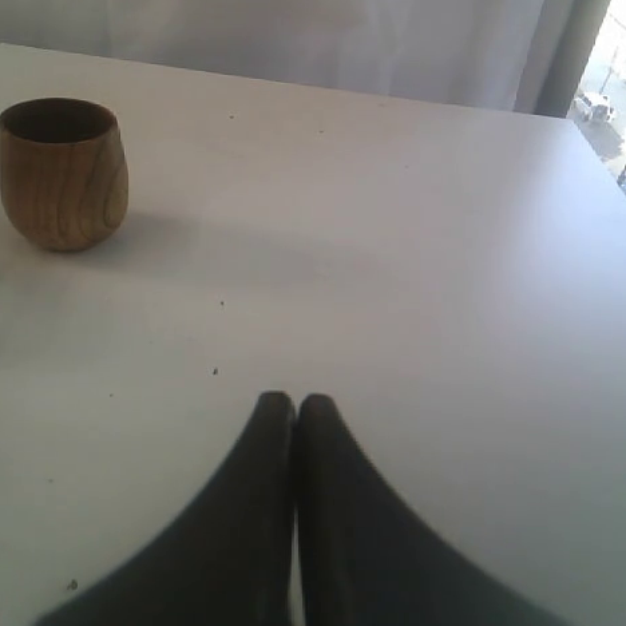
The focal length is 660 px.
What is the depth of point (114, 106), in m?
0.619
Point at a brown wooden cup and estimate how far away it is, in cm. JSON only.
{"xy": [62, 173], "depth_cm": 37.4}
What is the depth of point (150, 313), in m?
0.386
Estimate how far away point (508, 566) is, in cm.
28.4
